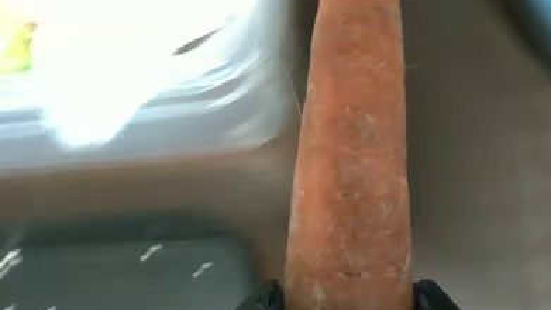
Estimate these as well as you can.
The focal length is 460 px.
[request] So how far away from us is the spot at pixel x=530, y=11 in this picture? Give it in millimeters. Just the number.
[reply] 190
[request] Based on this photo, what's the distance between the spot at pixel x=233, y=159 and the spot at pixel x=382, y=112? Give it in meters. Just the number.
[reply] 0.121
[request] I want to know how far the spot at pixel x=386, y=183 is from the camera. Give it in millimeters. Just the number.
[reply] 85
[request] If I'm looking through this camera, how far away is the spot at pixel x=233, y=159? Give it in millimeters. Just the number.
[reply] 204
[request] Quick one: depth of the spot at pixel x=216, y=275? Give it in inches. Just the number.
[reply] 7.6
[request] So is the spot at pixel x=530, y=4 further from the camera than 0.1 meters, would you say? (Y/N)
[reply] Y
